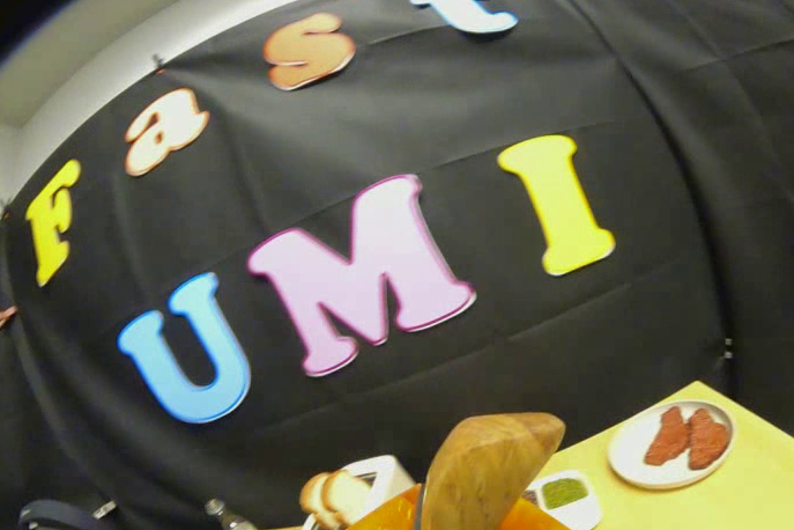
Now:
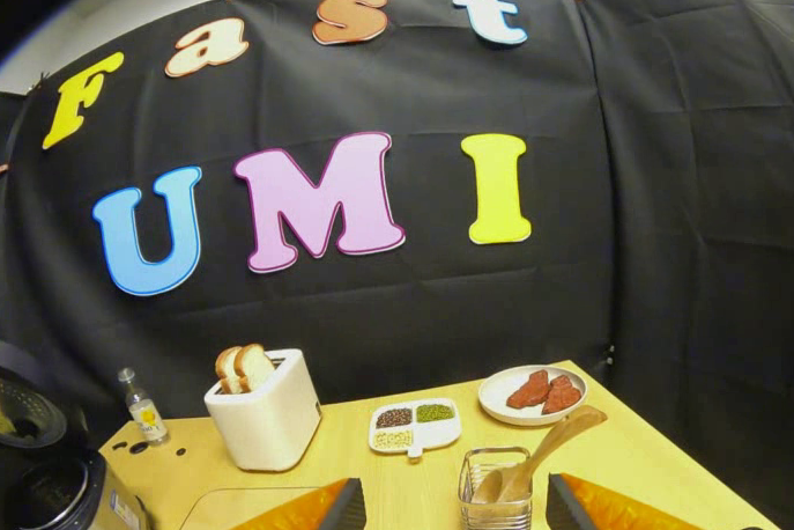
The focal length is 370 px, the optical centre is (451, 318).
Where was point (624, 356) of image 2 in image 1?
[744, 349]
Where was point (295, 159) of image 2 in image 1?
[313, 235]
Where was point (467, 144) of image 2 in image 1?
[506, 159]
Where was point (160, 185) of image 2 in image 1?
[176, 303]
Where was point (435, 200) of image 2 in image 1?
[493, 238]
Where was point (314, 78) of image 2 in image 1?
[297, 131]
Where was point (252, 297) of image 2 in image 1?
[323, 401]
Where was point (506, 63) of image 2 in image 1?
[508, 52]
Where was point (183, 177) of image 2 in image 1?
[197, 288]
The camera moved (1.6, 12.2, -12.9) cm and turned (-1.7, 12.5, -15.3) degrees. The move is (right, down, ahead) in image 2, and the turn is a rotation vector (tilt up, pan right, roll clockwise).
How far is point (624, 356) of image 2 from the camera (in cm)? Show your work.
Same point in image 1: (744, 349)
Lens distortion: too large to triangulate
Depth by eye ~ 100.4 cm
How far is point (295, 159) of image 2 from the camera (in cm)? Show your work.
Same point in image 1: (313, 235)
Lens distortion: too large to triangulate
Depth by eye ~ 69.1 cm
